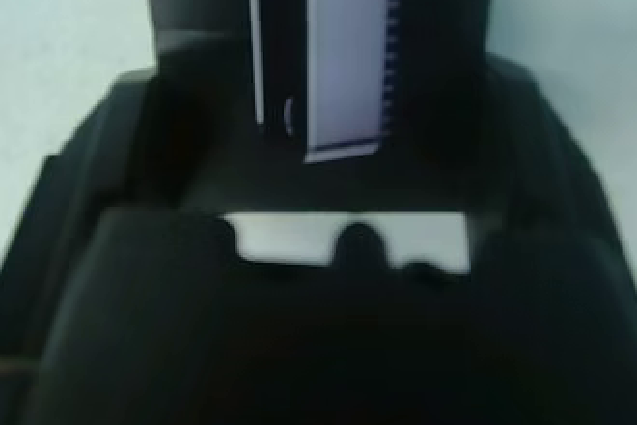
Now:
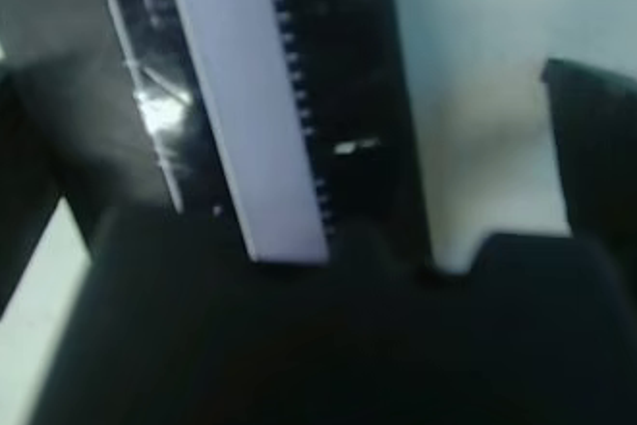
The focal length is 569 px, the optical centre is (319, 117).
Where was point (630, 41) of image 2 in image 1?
out of view
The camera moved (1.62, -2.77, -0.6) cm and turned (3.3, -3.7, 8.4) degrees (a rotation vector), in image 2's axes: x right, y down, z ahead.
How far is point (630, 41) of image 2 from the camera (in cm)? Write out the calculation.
Same point in image 1: out of view, so can't triangulate
Depth by eye ≈ 12.3 cm
